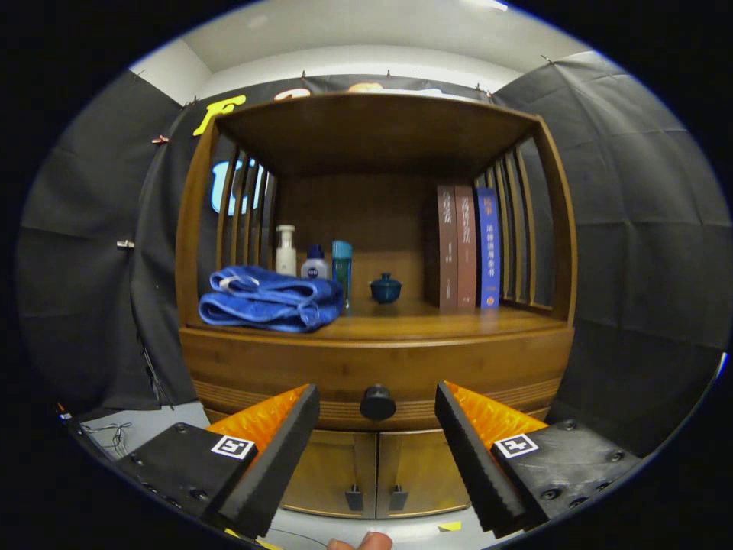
Operator: How far is the folded blue towel at (266, 300) from me, looking through this camera?
[A] 29 cm [B] 21 cm [C] 14 cm [D] 10 cm
Robot: [A] 29 cm
Operator: hey which is further back, the spot at (476, 356) or the dark blue lidded cup at (385, 287)
[A] the spot at (476, 356) [B] the dark blue lidded cup at (385, 287)
Robot: [B] the dark blue lidded cup at (385, 287)
Operator: How much distance separates the camera from the spot at (338, 409)?
[A] 43 cm [B] 15 cm [C] 26 cm [D] 72 cm
Robot: [C] 26 cm
Operator: The spot at (304, 212) vs the spot at (566, 338): how much deeper into the scene is the first?
[A] 78 cm [B] 159 cm [C] 321 cm [D] 39 cm
Robot: [D] 39 cm
Operator: What distance separates the wooden countertop at (419, 321) from the camera?
[A] 22 cm [B] 35 cm
Robot: [B] 35 cm
Operator: How distant is the wooden countertop at (419, 321) from the dark blue lidded cup at (385, 287)?
[A] 16 cm [B] 8 cm
Robot: [A] 16 cm
